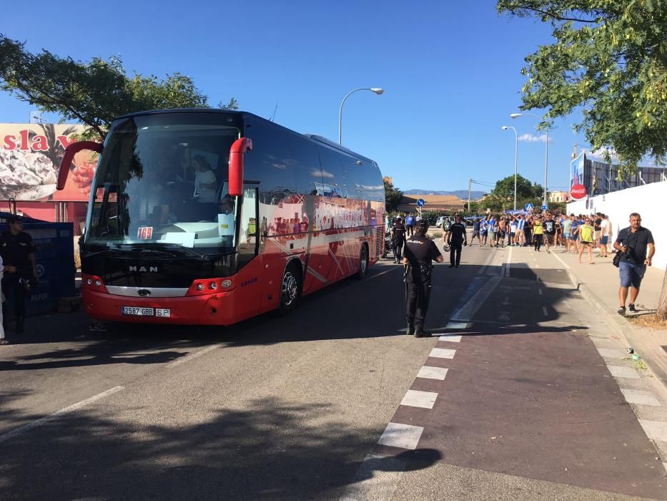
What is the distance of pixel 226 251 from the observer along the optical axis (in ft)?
22.5

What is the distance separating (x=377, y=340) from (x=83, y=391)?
13.1 feet

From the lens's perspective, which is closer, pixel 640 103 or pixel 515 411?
pixel 515 411

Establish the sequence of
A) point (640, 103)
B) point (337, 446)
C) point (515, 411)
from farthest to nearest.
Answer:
point (640, 103), point (515, 411), point (337, 446)

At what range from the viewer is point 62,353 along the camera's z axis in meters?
6.72

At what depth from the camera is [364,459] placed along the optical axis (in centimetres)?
388

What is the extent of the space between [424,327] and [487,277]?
25.4ft

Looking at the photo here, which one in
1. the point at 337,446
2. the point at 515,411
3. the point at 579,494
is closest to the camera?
the point at 579,494

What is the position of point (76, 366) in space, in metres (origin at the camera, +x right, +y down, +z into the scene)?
(-3.11, 1.41, 6.14)

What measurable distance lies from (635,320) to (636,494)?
20.8 ft

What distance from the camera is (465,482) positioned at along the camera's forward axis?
3.58 m

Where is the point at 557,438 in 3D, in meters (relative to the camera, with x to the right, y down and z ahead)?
(1.93, 1.62, 4.36)

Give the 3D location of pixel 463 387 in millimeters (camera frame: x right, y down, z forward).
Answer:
(1439, 1515, 5598)

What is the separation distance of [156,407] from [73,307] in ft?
19.1

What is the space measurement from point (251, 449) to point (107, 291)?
415 centimetres

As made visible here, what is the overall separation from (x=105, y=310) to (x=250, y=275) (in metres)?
2.11

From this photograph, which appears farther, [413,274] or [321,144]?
[321,144]

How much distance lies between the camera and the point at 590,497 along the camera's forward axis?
342 centimetres

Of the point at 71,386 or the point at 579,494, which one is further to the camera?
the point at 71,386

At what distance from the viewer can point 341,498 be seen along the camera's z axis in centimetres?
334

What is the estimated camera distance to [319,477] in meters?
3.61

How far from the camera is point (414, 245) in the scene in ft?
25.6

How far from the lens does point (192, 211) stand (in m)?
6.95
